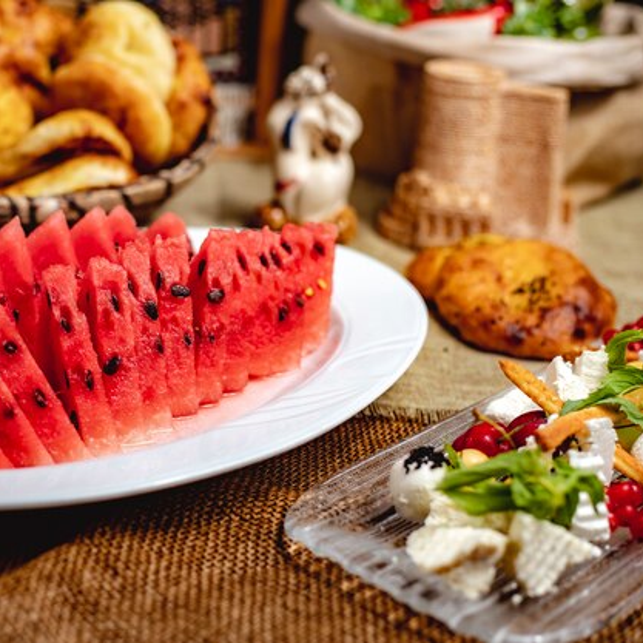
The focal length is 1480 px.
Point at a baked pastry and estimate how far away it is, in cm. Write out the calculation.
Position in the image: (514, 295)
Opposite edges: (407, 269), (612, 319)
Apparent span = √((612 - 407)² + (319 - 269)²) = 211 px
True span ≈ 11.7 cm
Distance from the camera = focal length · true span / apparent span = 1480 · 11.7 / 211 = 82.1 cm
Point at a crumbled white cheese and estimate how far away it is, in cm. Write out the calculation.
Position in the image: (543, 552)
Opposite edges: (508, 551), (599, 554)
Apparent span = √((599 - 508)² + (554 - 551)²) = 91 px
True span ≈ 3.4 cm
Distance from the camera = focal length · true span / apparent span = 1480 · 3.4 / 91 = 55.3 cm
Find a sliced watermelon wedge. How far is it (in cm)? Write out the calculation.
Position in the image: (77, 363)
Opposite edges: (51, 265), (100, 454)
Apparent span = √((100 - 51)² + (454 - 265)²) = 195 px
True span ≈ 8.2 cm
Distance from the camera = focal length · true span / apparent span = 1480 · 8.2 / 195 = 62.2 cm
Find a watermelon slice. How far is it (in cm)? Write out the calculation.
Position in the image: (147, 333)
Opposite edges: (134, 241), (159, 426)
Apparent span = √((159 - 134)² + (426 - 241)²) = 187 px
True span ≈ 8.1 cm
Distance from the camera = focal length · true span / apparent span = 1480 · 8.1 / 187 = 64.1 cm
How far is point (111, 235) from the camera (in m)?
0.706
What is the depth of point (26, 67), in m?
0.872
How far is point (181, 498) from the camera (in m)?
0.649
